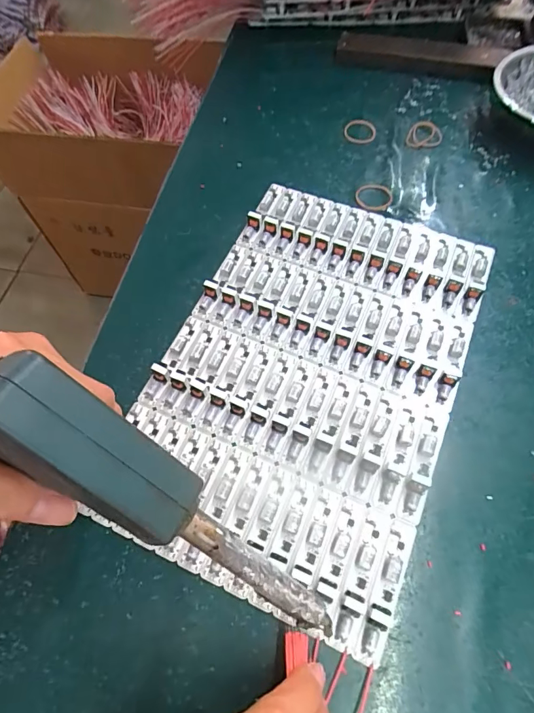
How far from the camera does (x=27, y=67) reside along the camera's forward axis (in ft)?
3.132

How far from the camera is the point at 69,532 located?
0.249 metres

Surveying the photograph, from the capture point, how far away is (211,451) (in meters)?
0.271

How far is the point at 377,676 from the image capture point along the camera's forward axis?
8.55 inches

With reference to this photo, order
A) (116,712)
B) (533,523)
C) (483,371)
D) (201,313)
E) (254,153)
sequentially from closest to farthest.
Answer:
(116,712)
(533,523)
(483,371)
(201,313)
(254,153)

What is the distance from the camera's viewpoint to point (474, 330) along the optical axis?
0.982 ft

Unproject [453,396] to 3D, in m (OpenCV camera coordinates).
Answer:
(0.123, 0.026, 0.277)

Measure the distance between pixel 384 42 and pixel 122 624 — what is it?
1.750 ft

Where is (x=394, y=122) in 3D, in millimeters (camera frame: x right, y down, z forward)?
(123, -224, 405)

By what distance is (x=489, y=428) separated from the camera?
270 mm

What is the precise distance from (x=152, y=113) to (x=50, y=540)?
0.970m

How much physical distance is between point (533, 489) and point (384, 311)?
14.6 centimetres

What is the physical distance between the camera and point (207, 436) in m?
0.275

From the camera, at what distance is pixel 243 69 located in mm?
497

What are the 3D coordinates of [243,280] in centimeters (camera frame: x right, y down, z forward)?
(-1.8, -5.9, 32.8)

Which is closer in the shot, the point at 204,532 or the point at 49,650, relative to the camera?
the point at 204,532

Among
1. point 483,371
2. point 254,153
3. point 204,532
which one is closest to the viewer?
point 204,532

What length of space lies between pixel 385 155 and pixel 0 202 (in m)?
1.411

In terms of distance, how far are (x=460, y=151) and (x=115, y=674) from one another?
467 mm

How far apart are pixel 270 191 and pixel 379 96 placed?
17.9 cm

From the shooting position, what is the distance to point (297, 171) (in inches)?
15.16

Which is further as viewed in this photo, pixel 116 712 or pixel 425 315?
pixel 425 315
